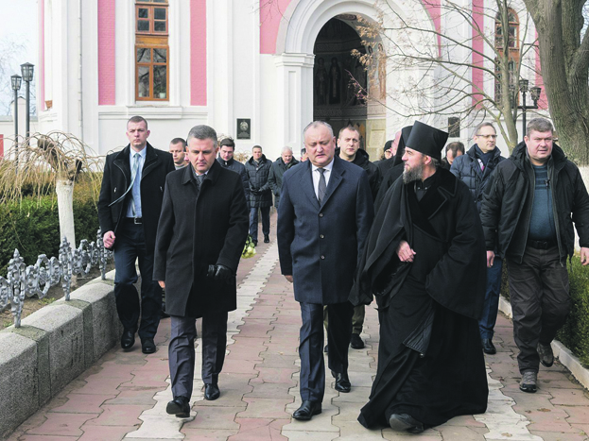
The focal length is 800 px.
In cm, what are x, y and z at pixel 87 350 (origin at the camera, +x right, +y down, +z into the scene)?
(-169, 106, 657)

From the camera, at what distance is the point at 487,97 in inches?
690

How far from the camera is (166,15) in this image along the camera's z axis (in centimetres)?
2620

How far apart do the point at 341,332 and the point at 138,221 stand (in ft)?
7.79

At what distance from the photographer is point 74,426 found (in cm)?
523

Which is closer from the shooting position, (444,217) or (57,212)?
(444,217)

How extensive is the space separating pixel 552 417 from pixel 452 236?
4.72 feet

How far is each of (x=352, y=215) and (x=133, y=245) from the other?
2.42 meters

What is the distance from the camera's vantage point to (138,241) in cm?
725

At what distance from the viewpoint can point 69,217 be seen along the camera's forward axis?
831 centimetres

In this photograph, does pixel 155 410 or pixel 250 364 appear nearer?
pixel 155 410

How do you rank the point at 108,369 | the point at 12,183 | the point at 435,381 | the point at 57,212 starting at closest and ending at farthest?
the point at 435,381 → the point at 108,369 → the point at 12,183 → the point at 57,212

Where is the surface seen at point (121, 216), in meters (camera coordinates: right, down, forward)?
(-1.54, -0.03, 7.20)

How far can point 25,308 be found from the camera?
7068mm

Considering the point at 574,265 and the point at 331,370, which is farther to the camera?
the point at 574,265

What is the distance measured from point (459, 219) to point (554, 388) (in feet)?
6.06

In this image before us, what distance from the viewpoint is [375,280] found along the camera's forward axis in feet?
17.8

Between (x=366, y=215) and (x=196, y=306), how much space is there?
136 centimetres

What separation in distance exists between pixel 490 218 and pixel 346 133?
154 centimetres

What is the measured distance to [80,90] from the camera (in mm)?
25218

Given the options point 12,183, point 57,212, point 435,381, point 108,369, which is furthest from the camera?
point 57,212

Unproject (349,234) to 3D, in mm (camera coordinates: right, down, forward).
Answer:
(392, 101, 5737)

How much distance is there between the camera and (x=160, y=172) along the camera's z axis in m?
7.40
